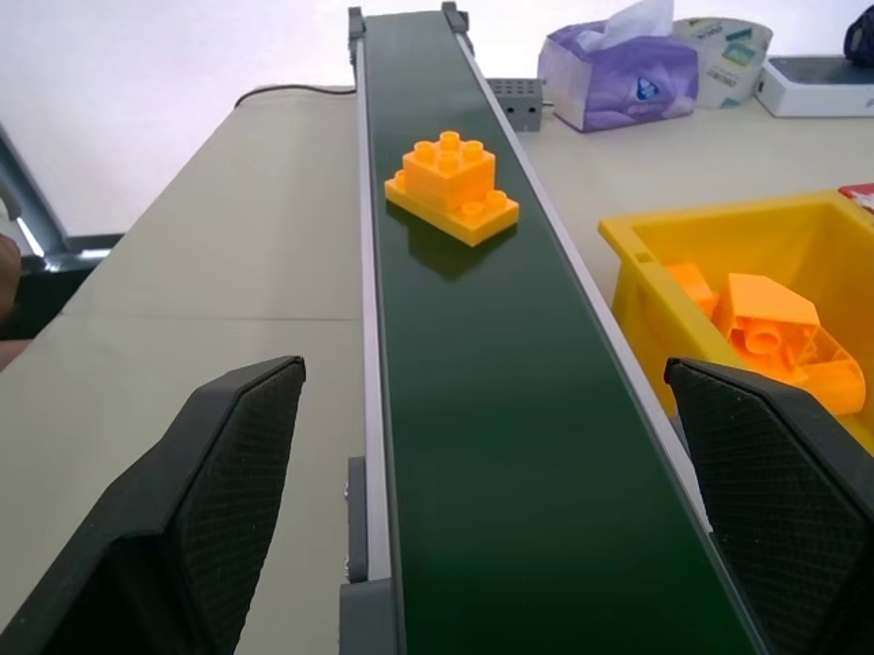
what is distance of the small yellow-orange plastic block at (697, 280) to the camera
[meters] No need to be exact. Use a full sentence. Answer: The small yellow-orange plastic block at (697, 280) is at a depth of 0.24 meters.
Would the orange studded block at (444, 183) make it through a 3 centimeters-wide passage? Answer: no
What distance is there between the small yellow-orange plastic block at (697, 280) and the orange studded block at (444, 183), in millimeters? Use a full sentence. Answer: The vector from the small yellow-orange plastic block at (697, 280) to the orange studded block at (444, 183) has a length of 121 millimeters.
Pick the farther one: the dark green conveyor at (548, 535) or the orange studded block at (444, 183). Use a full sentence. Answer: Of the dark green conveyor at (548, 535) and the orange studded block at (444, 183), the more remote from the camera is the orange studded block.
